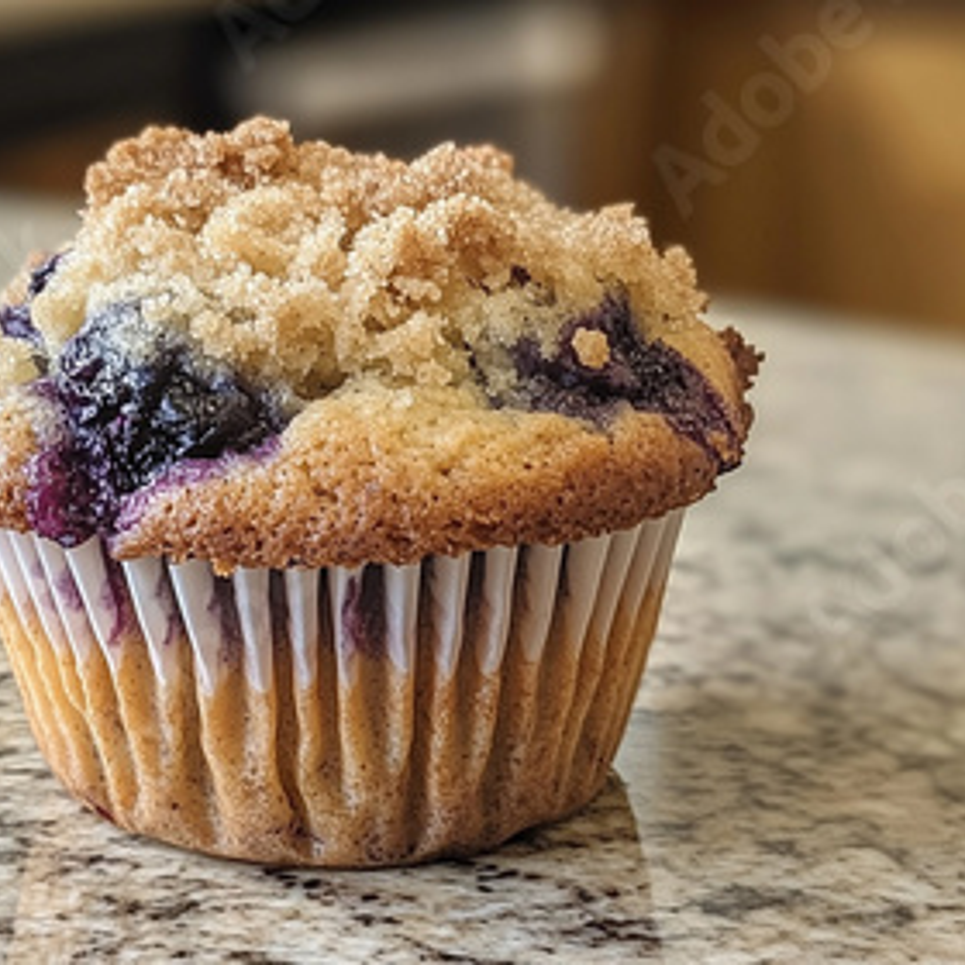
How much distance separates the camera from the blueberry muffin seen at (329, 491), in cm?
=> 32.2 centimeters
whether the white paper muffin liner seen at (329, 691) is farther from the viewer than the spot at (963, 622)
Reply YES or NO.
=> NO
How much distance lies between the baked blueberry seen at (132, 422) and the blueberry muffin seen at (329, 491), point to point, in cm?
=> 2.0 centimeters
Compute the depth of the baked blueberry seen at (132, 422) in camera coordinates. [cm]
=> 32.8 centimeters
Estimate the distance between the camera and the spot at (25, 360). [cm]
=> 34.3 centimeters
